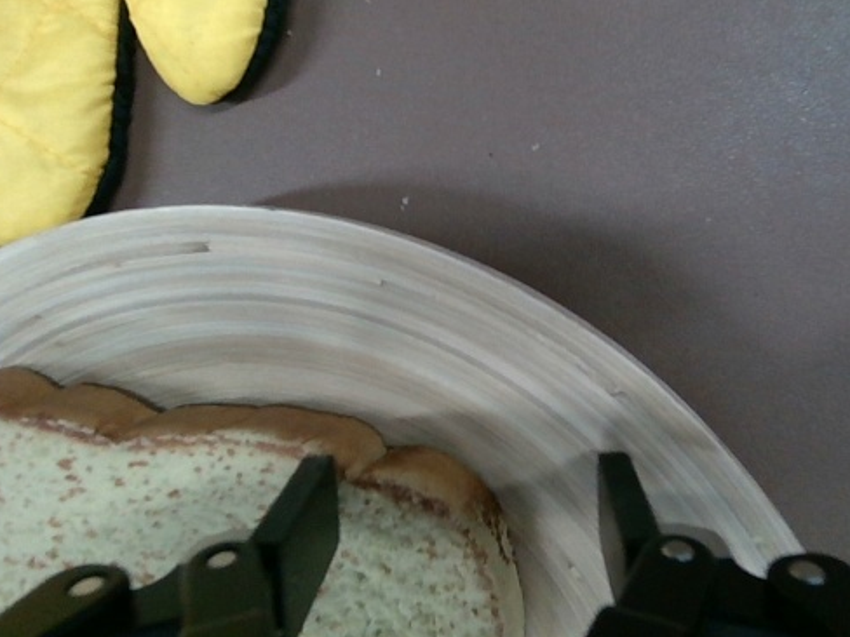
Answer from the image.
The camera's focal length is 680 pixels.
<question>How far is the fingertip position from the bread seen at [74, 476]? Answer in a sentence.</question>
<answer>That's about 9.5 centimetres.</answer>
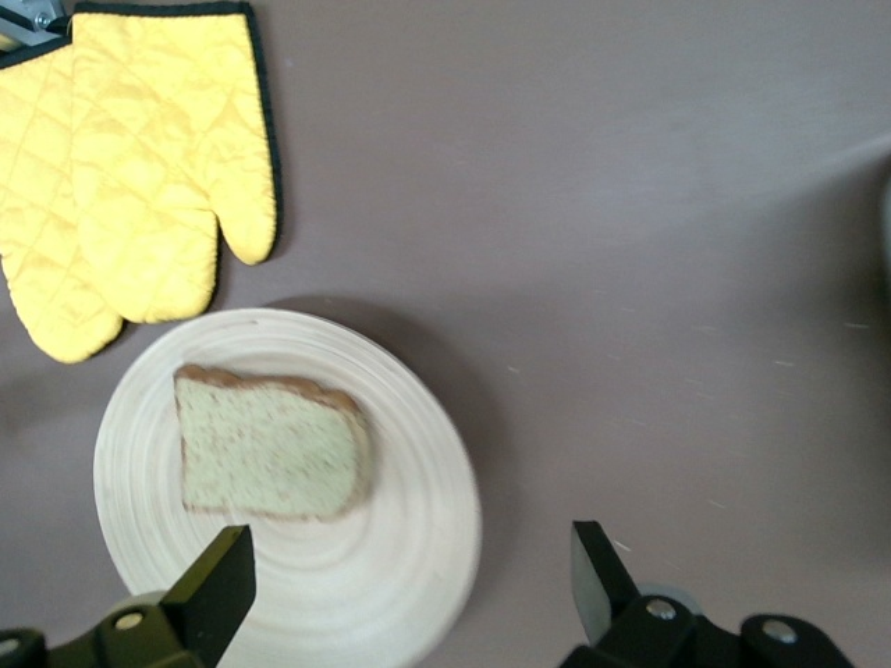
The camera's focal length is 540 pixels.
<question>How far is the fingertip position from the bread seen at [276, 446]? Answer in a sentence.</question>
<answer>That's about 26.3 centimetres.</answer>
